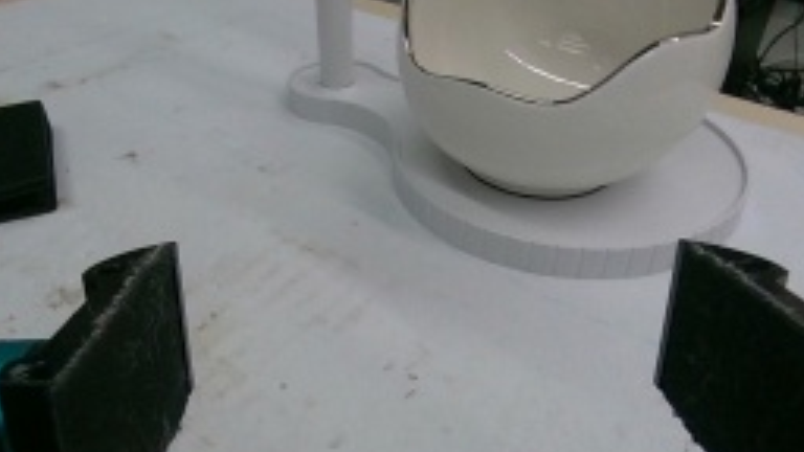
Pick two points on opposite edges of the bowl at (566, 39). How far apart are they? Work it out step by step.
Actual span ≈ 12.3 cm
Edges: (400, 72), (723, 72)
Span in the image = 723 - 400 = 323 px
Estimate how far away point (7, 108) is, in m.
0.369
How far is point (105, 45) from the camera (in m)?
0.485
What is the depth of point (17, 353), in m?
0.085
